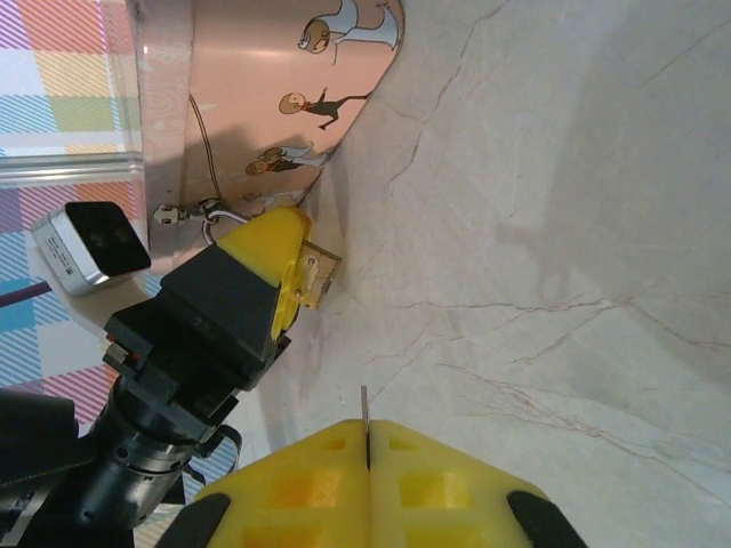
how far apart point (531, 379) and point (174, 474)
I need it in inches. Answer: Roughly 7.9 in.
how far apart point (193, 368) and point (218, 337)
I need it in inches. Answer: Roughly 0.7 in.
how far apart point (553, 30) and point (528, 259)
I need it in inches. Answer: Roughly 2.3 in.
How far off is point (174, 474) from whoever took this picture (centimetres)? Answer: Its depth is about 23.9 cm.
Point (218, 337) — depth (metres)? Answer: I'd say 0.208 m.
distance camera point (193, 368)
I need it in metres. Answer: It's about 0.200 m away.
